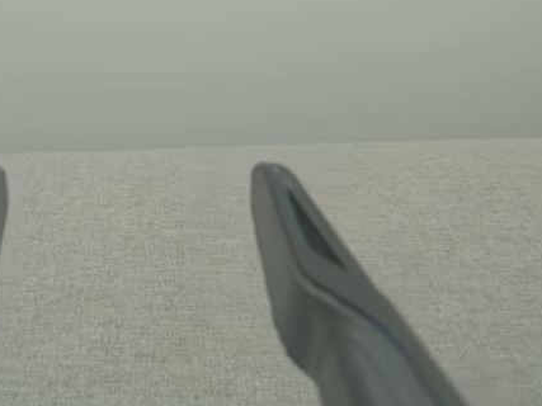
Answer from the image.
1. Next: the point at [373, 367] or the point at [20, 98], which is closer to the camera? Tell me briefly.
The point at [373, 367], I think.
2. Measure how far the point at [212, 165] and the point at [20, 98] are from each other. Tell me briefly.
Approximately 336 mm.
3. Please compare the point at [94, 105] and the point at [212, 165] and say which is nearer to the camera. Tell me briefly.
The point at [212, 165], it seems.
4. Tell me the distance from the camera to the point at [523, 76]. Tell me briefly.
Depth: 675 mm.
5. Of the point at [372, 39] and the point at [300, 326], which one is farther from the camera? Tell me briefly.
The point at [372, 39], I'd say.
6. I'm wondering how far the point at [300, 326] is from the point at [372, 39]. Tell me briefly.
It's about 587 mm.
